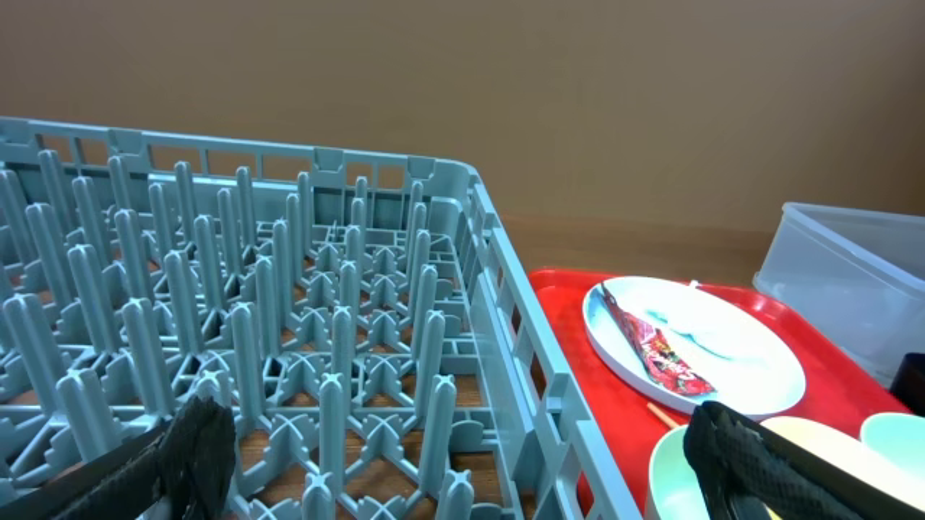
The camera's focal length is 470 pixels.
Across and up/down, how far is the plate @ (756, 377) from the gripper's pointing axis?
To line the gripper up with the plate @ (756, 377) in its own frame, it should move 247 millimetres to the right and 188 millimetres down.
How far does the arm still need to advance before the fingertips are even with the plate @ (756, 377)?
Approximately 238 millimetres.
